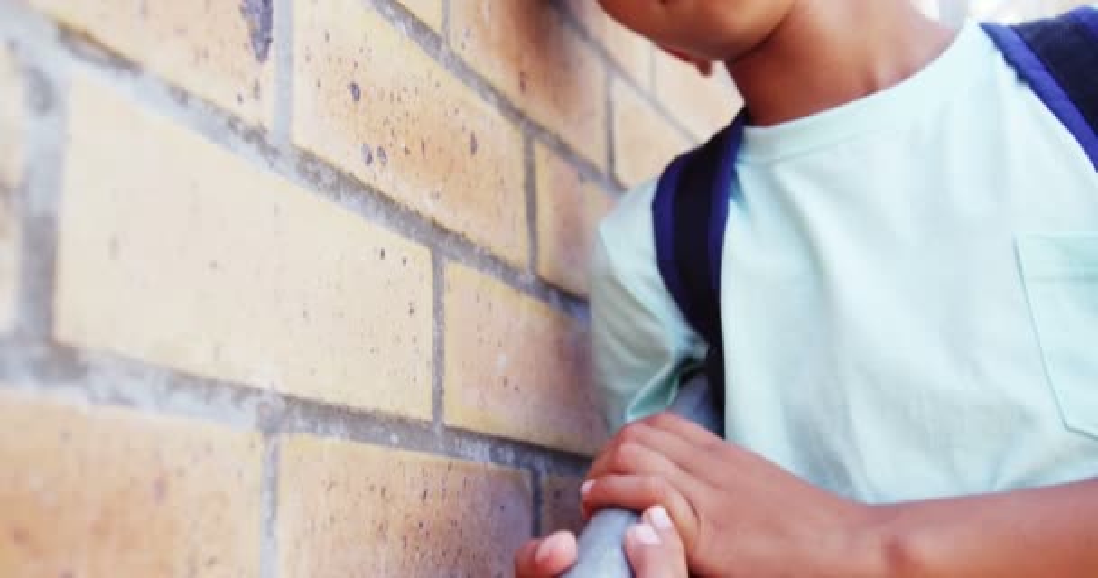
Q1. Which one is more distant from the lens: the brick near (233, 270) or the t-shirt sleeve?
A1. The t-shirt sleeve

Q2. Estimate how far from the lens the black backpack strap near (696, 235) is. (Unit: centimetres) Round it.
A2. Around 112 cm

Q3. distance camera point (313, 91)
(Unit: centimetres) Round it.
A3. Around 90 cm

